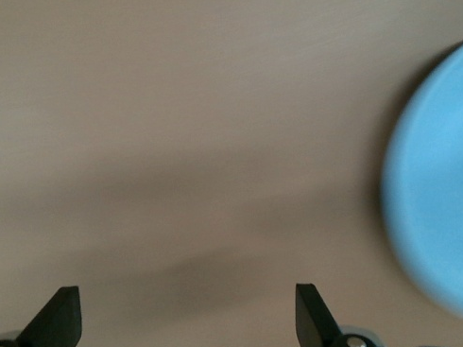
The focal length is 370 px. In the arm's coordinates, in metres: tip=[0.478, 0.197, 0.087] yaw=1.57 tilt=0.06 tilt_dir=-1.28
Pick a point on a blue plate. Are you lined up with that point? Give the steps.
Blue plate: pixel (448, 168)
Where the gripper would land: (202, 228)
Error right in the image ≈ 0.162 m
Error up in the image ≈ 0.041 m
Image right, in the arm's axes = (cos(yaw), sin(yaw)) = (cos(1.57), sin(1.57)) = (0.001, 1.000)
Image up, in the arm's axes = (-sin(yaw), cos(yaw)) = (-1.000, 0.001)
Move = error right × image right + error up × image up = 0.162 × (0.001, 1.000) + 0.041 × (-1.000, 0.001) = (-0.041, 0.162) m
Goal = tip + move = (0.478, 0.197) + (-0.041, 0.162) = (0.437, 0.359) m
Distance to move = √((-0.041)² + 0.162²) = 0.167 m
Lined up (within 0.02 m)? 0.167 ≥ 0.02, so no
